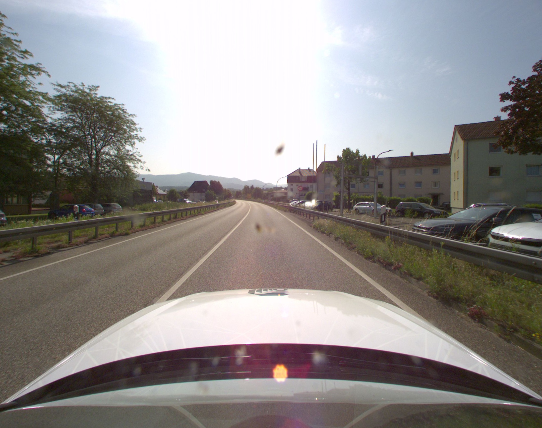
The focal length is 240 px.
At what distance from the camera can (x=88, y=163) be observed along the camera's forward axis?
30615 millimetres

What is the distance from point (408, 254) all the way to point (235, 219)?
1413cm

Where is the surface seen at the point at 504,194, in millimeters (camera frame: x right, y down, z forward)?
(24765, -2118, 26296)

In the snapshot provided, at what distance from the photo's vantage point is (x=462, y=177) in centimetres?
2910

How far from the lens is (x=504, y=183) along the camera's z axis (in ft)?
85.8

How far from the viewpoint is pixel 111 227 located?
13089 mm

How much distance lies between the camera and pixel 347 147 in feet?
96.1

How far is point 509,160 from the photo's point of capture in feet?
84.8

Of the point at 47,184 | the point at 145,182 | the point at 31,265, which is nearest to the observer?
the point at 31,265

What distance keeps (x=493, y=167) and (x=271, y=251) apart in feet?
118

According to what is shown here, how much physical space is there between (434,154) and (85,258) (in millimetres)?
60727

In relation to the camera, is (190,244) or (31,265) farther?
(190,244)

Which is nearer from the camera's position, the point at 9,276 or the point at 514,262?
the point at 514,262

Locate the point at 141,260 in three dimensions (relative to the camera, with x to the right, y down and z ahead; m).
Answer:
(-3.32, 1.17, 6.19)

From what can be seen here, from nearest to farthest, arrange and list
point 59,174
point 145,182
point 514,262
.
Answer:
point 514,262, point 59,174, point 145,182

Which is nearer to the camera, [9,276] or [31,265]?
[9,276]

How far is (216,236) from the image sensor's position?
32.5 ft

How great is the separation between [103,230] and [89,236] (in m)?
1.46

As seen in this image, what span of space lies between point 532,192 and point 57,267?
123 ft

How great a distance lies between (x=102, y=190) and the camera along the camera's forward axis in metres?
32.5

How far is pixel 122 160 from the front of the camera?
1355 inches

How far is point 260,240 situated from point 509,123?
14.7 m

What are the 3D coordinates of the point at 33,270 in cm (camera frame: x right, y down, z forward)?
(-531, 124, 534)
